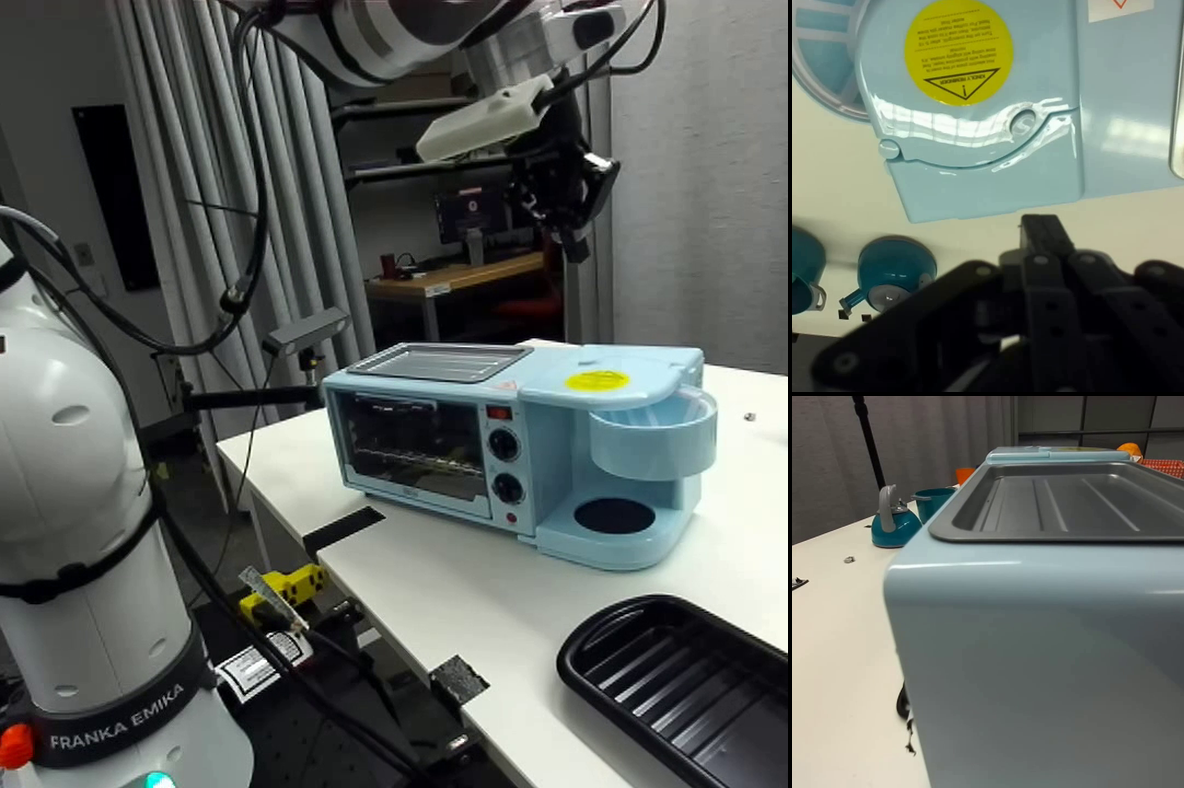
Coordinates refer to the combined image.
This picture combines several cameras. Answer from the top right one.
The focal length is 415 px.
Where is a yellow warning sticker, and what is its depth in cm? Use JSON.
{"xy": [959, 51], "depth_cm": 24.4}
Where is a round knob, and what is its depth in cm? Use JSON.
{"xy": [889, 149], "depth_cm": 28.8}
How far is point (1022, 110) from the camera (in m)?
0.266
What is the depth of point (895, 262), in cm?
60.2
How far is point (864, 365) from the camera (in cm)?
8.6
